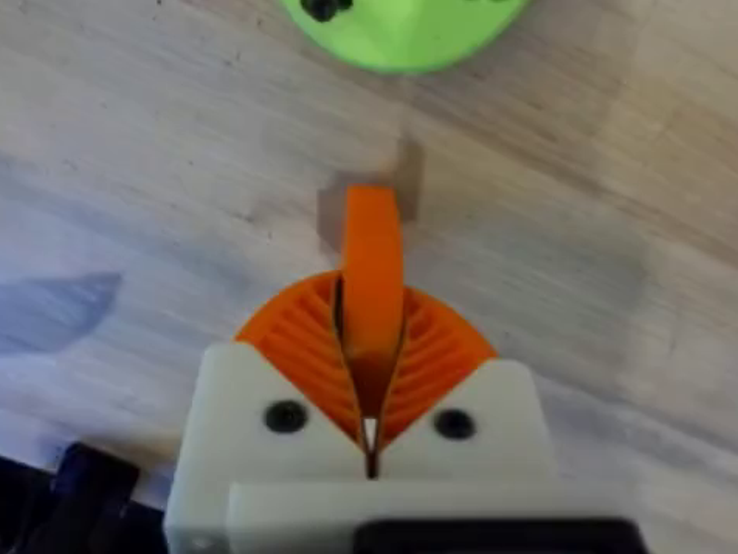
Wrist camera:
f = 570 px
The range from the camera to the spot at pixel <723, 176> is 22.0cm.
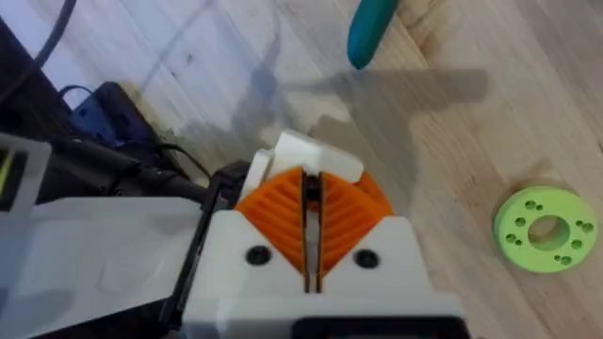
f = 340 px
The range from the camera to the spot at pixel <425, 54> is 34.0cm.
